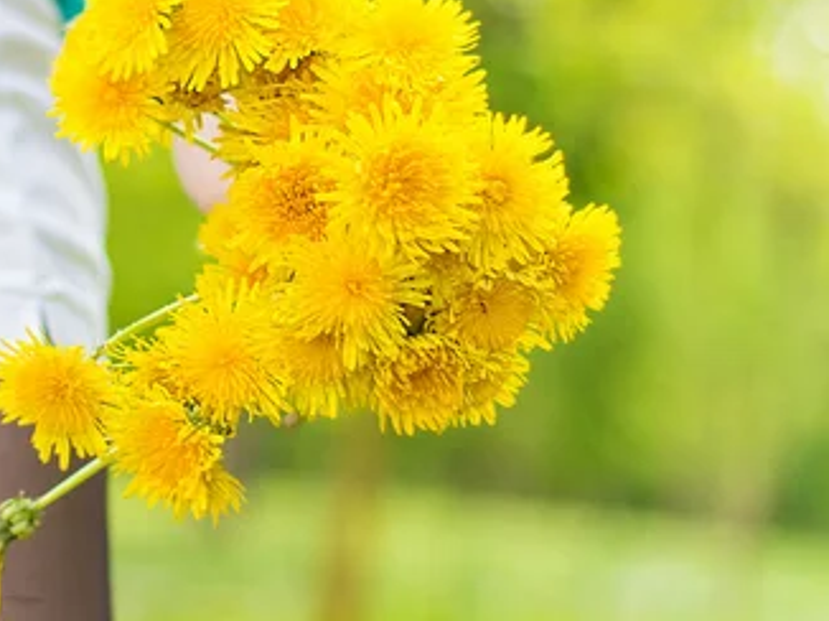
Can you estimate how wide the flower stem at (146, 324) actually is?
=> 4 mm
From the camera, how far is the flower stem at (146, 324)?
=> 1001 mm
